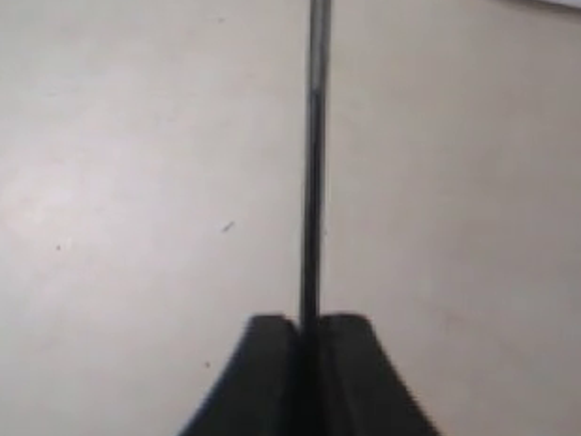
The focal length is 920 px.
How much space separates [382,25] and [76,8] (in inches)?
6.03

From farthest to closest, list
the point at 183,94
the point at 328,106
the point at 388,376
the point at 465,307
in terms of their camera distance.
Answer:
1. the point at 183,94
2. the point at 328,106
3. the point at 465,307
4. the point at 388,376

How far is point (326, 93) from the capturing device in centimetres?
34.3

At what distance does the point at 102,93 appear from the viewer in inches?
15.49

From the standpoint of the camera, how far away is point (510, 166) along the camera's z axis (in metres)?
0.304

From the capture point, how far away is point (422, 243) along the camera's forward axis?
0.310 metres

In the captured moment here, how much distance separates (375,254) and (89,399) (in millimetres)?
120

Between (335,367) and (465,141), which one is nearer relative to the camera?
(335,367)

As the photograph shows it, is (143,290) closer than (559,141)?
No

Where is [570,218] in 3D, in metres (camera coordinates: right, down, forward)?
(0.088, 0.000, 0.290)

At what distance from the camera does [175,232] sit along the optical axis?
0.355 meters

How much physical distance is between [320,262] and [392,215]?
0.098 feet

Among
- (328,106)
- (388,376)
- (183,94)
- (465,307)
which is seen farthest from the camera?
(183,94)

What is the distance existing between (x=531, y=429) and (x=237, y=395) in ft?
0.664

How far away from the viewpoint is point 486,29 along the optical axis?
0.322 meters

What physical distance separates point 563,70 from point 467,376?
10.6 centimetres

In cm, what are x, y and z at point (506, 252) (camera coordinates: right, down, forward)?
(6.9, 1.1, 29.6)

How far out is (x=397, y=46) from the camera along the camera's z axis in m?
0.336

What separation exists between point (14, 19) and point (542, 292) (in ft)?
0.912

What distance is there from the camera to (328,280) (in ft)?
1.053

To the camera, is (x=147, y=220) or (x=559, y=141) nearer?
(x=559, y=141)

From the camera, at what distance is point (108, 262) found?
365 millimetres

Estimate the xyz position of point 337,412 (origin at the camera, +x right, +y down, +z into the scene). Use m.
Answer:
(0.005, 0.019, 0.093)
